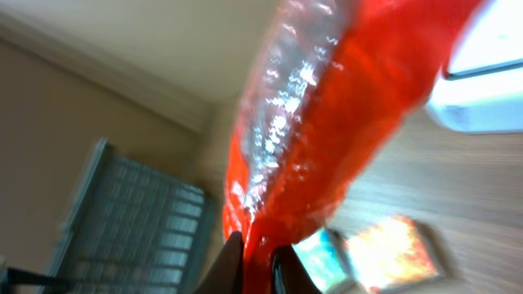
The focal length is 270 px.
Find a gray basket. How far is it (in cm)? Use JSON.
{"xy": [131, 250], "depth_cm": 50.9}
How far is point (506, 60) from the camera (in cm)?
19.6
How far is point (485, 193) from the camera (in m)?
0.23
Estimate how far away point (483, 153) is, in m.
0.24
